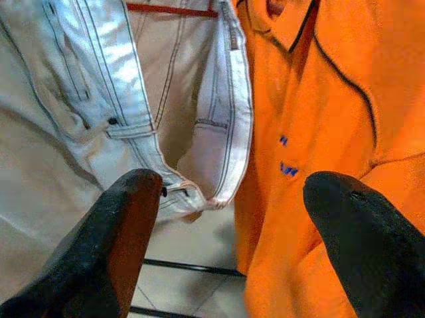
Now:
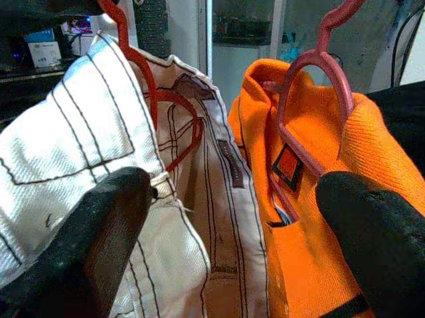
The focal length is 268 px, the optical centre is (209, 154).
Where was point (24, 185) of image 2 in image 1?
out of view
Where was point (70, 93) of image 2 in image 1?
out of view
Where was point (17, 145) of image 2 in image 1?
out of view
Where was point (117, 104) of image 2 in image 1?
out of view
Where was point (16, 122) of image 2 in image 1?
out of view
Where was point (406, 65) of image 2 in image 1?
out of view
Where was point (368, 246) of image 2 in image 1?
on the gripper
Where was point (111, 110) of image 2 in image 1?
out of view
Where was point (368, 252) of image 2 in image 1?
on the gripper
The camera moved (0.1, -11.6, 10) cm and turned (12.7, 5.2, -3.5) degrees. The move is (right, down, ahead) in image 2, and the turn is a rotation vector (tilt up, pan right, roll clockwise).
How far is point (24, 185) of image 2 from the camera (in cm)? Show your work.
Match in image 1: out of view, so can't triangulate
Depth ≈ 9.7 cm
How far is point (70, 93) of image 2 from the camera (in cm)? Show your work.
Match in image 1: out of view, so can't triangulate
Depth ≈ 11.0 cm
